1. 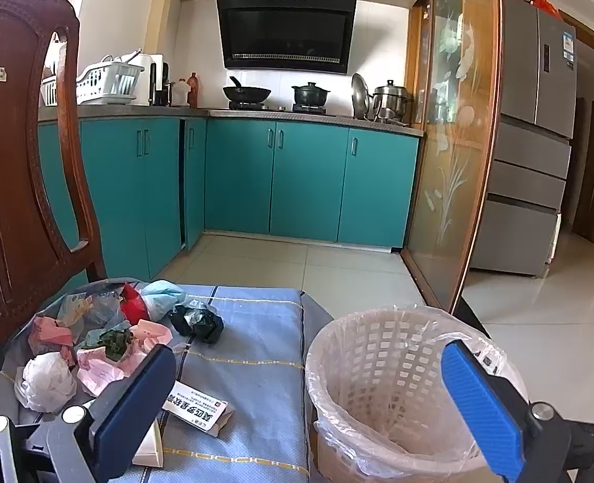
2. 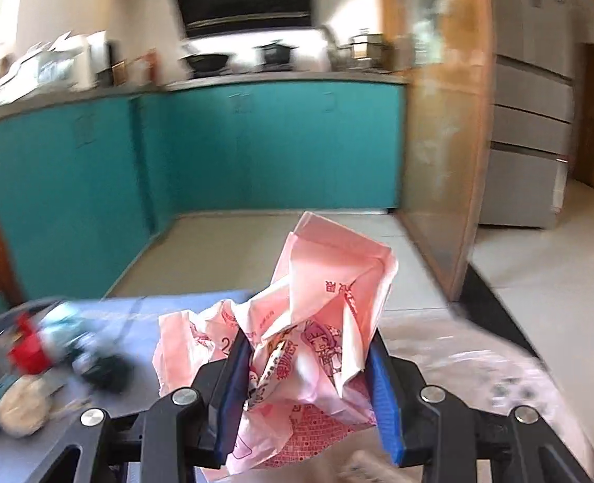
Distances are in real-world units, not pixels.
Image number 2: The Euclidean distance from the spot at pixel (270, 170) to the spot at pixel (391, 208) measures 0.72 m.
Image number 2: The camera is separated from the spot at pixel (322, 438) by 0.11 m.
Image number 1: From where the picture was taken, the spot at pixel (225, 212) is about 1.95 m away.
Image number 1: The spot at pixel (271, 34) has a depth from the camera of 1.84 m.
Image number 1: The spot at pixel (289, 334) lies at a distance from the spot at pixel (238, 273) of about 1.15 m.
